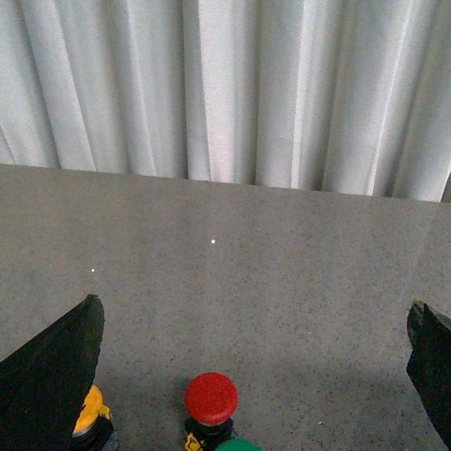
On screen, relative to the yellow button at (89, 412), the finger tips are higher.
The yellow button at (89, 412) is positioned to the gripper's left.
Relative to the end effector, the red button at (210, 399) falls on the left.
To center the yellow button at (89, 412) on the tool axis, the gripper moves 9.8 cm to the left and 16.8 cm down.
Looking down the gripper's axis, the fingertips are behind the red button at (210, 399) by 9.1 cm.
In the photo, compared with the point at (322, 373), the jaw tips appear higher.
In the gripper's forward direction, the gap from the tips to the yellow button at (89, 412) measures 8.4 cm.
